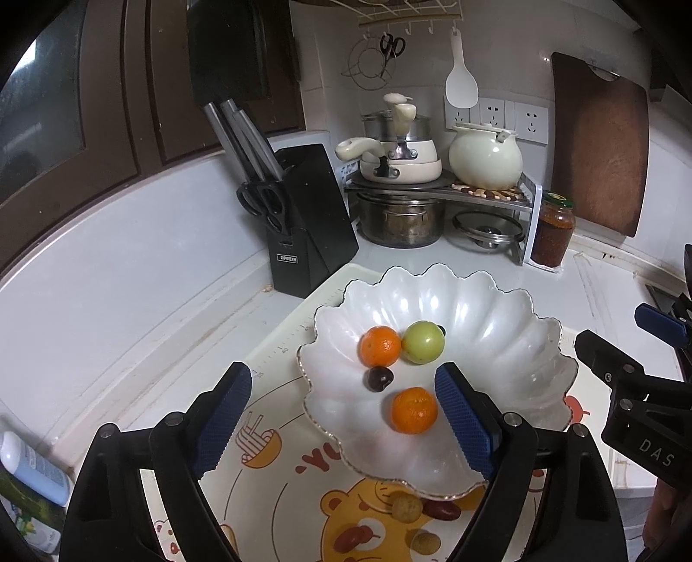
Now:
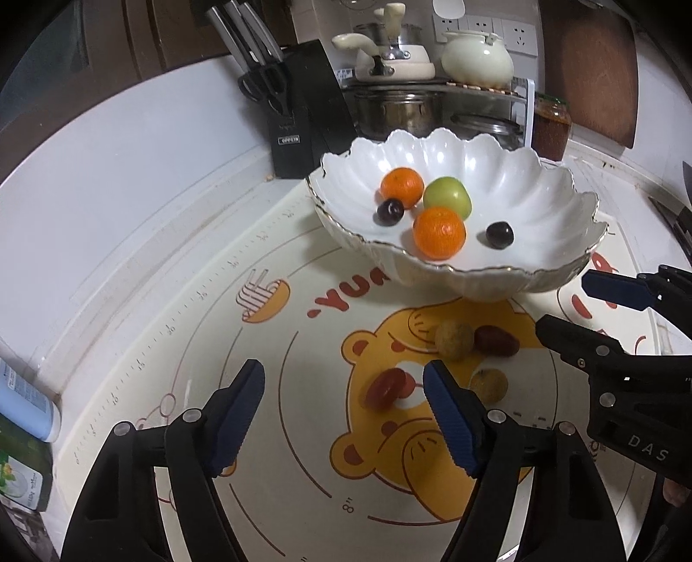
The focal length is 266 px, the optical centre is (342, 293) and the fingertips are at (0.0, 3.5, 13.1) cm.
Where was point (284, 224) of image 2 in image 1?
[278, 361]
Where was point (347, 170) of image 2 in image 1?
[340, 323]
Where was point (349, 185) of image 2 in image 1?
[341, 339]
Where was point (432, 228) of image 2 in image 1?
[406, 415]
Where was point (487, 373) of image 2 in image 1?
[425, 536]
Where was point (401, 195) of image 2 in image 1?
[381, 360]
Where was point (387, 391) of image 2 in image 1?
[353, 540]
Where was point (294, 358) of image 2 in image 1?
[283, 506]
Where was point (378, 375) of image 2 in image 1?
[347, 527]
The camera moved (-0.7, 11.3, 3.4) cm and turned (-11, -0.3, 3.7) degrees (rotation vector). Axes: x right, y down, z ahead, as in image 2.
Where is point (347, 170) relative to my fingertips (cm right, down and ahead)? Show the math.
In image 1: (340, 323)
Lens distortion: too large to triangulate
Estimated depth ~ 27.5 cm
Right of the camera ~ 0.5 cm
Down from the camera ~ -13.7 cm
From the fingertips = (right, down, depth) - fingertips = (0.5, -13.7, 27.5) - (0.0, 3.5, 13.1) = (0.5, -17.2, 14.4) cm
Would the fingertips close on that exact spot? no
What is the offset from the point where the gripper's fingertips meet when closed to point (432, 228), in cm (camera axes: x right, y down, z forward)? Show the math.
In image 1: (406, 415)
Lens distortion: too large to triangulate
Estimated depth ~ 19.7 cm
Right of the camera ~ 7.0 cm
Down from the camera ~ -5.2 cm
From the fingertips = (right, down, depth) - fingertips = (7.0, -5.2, 19.7) - (0.0, 3.5, 13.1) = (7.0, -8.7, 6.6) cm
Would the fingertips close on that exact spot? no
